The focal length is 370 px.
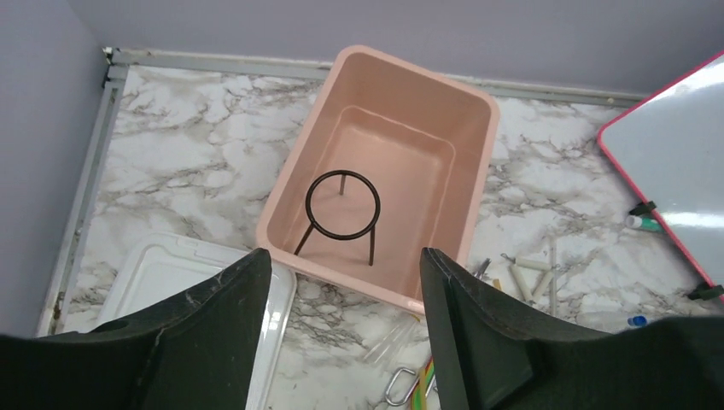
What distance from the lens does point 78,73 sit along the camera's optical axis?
0.533m

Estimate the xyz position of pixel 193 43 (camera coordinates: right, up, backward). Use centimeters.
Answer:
(-27.5, 26.4, -58.6)

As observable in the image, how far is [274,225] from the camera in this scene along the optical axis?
385 millimetres

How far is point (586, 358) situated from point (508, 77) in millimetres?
720

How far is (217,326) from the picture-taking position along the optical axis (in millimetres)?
91

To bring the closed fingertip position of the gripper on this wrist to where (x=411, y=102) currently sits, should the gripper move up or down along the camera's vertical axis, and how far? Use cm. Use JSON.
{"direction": "up", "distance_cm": 16.6}

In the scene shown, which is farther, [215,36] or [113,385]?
[215,36]

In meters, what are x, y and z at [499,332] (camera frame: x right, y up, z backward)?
(0.025, -0.023, -0.068)

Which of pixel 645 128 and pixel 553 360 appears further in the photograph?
pixel 645 128

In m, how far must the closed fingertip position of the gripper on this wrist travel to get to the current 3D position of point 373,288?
0.219

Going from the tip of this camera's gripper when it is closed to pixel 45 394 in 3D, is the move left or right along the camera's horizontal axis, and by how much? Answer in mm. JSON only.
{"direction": "left", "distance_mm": 33}

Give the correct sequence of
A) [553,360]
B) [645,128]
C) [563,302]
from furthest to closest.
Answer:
[645,128] → [563,302] → [553,360]

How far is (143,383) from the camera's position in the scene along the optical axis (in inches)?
2.36

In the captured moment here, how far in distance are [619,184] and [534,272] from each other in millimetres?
245

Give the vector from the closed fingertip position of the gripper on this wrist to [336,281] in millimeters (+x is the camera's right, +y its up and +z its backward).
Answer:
(-20, -51, -208)

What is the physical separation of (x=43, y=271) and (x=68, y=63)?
11.24 inches

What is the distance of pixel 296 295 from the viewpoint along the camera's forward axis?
19.22 inches

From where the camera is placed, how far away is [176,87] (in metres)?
0.567

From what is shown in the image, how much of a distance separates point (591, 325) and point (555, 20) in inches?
18.13

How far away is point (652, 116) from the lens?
59.0cm

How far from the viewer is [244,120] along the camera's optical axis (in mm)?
565

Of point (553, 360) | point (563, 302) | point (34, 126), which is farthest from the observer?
point (563, 302)

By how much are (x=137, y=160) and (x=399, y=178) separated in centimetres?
37.8

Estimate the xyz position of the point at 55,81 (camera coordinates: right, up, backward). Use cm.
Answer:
(-41.3, 17.0, -48.8)

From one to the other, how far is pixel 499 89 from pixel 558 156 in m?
0.159

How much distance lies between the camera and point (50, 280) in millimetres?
471

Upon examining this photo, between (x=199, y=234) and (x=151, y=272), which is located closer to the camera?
(x=151, y=272)
